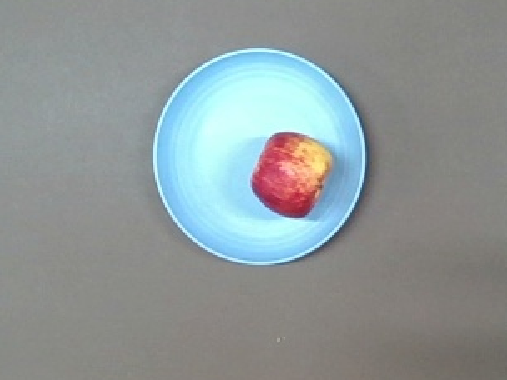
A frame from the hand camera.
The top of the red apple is 2.9 inches above the table.
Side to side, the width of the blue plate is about 7.8 inches.
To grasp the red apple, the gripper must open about 2.3 inches.
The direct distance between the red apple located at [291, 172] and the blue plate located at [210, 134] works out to 4.5 inches.
